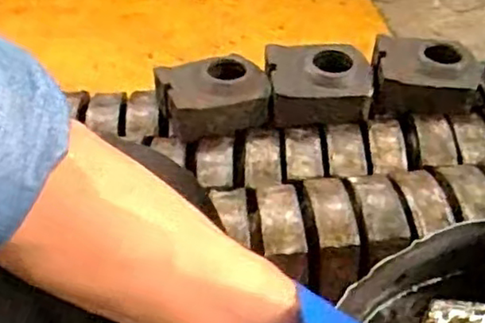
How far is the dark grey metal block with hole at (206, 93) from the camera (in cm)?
113.9
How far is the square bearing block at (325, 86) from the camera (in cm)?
116.4
